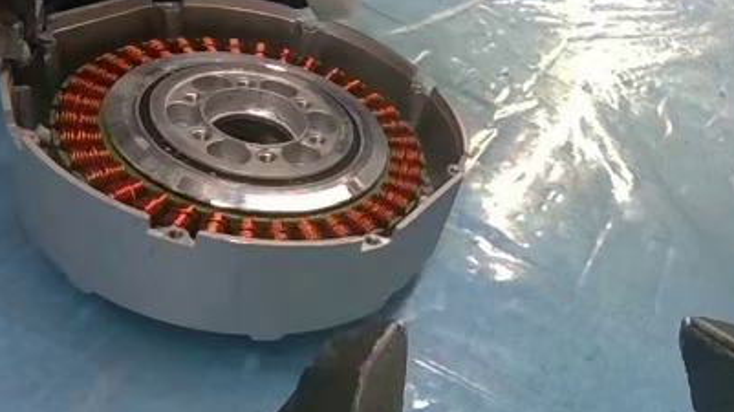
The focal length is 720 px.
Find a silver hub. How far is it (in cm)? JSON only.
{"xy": [242, 134], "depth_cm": 16.3}
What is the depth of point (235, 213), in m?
0.136
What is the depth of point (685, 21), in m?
0.388
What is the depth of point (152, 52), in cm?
16.4
